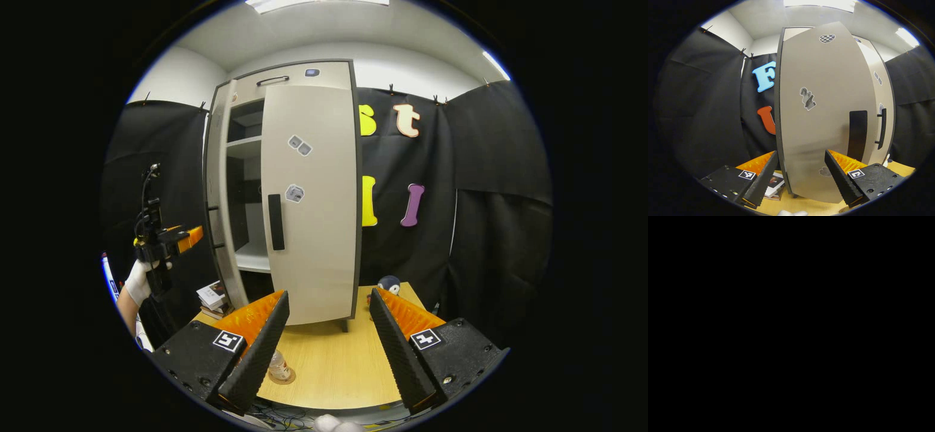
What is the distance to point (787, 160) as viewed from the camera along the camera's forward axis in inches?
10.91

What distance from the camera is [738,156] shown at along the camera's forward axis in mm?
681

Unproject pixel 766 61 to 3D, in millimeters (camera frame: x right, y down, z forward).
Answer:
(-282, -557, 907)

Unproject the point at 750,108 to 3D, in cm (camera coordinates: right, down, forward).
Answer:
(-41.0, 1.0, 89.5)

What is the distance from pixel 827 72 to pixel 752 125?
889mm

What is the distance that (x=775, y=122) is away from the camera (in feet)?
0.971

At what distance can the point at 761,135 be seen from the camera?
35.76 inches

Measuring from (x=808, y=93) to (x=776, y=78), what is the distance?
132mm

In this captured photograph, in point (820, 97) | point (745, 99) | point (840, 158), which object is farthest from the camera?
point (745, 99)

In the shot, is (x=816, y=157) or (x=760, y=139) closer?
(x=816, y=157)

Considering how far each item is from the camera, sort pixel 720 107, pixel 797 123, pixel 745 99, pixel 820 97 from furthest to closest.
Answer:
pixel 745 99, pixel 720 107, pixel 797 123, pixel 820 97

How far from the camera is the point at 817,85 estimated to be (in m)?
0.217

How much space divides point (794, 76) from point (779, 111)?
0.123 metres

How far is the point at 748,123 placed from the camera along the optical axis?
0.893 m

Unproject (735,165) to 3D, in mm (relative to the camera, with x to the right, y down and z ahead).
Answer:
(-515, 550, 592)

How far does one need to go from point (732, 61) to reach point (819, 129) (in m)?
0.951

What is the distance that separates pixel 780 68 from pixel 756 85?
0.694m

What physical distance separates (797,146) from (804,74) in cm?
22.2

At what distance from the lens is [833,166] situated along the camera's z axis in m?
0.096

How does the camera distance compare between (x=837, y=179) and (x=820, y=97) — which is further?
(x=820, y=97)

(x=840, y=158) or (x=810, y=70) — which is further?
(x=810, y=70)

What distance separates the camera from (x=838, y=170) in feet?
0.250

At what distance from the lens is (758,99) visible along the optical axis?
2.993 feet
